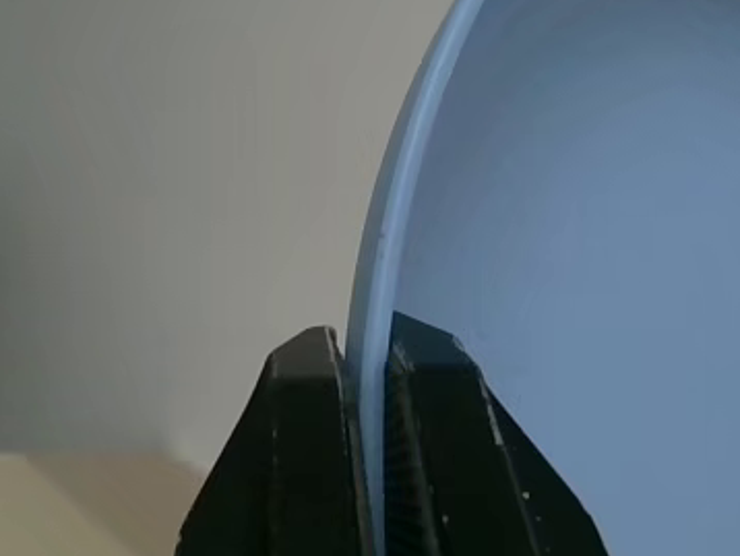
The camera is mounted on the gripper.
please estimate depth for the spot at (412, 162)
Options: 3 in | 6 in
3 in
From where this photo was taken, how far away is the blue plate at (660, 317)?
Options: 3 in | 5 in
5 in
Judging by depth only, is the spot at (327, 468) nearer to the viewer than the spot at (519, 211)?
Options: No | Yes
Yes
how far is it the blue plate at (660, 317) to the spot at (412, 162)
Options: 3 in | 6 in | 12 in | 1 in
3 in
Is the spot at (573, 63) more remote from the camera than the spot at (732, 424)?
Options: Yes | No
No
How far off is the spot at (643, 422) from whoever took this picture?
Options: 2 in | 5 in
5 in
